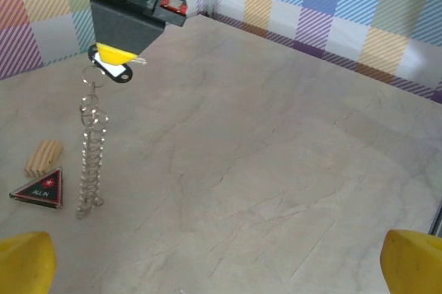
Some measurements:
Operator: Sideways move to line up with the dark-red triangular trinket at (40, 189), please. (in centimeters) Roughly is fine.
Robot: Probably 22 cm to the left.
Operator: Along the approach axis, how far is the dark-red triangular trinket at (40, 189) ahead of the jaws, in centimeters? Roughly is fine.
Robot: It's 26 cm.
